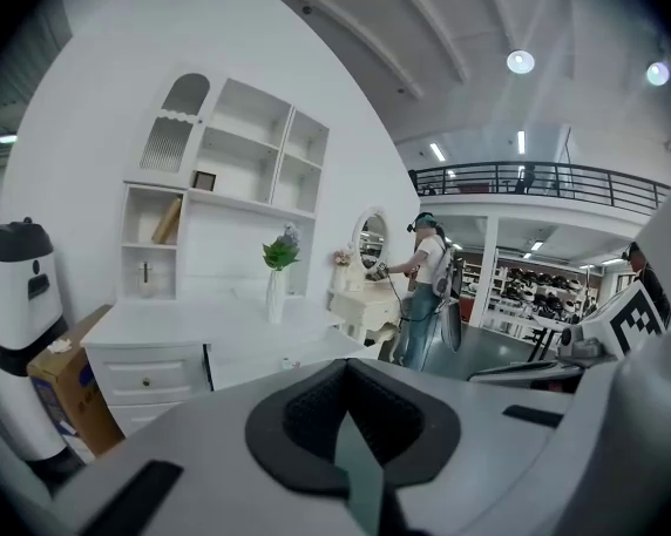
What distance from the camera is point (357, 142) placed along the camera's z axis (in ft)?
4.847

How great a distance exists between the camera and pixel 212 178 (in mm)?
815

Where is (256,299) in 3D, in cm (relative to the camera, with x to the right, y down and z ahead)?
(-42.1, 16.6, 89.1)

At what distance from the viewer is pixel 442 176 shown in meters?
3.900

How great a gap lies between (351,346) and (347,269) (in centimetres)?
86.1

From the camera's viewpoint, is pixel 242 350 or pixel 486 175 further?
pixel 486 175

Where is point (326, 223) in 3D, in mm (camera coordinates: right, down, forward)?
(-71, -358, 1400)

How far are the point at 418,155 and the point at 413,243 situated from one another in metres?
3.605

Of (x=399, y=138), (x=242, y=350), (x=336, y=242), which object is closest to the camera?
(x=242, y=350)

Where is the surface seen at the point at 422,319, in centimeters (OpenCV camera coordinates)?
(70.4, 41.4, 130.4)

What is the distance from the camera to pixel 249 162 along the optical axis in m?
0.934

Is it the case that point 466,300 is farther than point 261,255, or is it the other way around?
point 466,300

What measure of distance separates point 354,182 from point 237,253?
1.163 meters

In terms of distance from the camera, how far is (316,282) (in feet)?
4.641

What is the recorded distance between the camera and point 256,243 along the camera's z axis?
1066mm

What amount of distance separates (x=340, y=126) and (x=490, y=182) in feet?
13.567

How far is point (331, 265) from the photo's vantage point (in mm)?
1494

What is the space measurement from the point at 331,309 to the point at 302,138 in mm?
1343

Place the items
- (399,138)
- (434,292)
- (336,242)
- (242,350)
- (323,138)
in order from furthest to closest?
(399,138) > (336,242) > (434,292) > (323,138) > (242,350)

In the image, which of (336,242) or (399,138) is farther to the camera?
(399,138)

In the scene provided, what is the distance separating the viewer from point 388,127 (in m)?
4.111

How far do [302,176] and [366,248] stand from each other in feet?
3.191

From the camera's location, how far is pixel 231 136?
68.8 centimetres
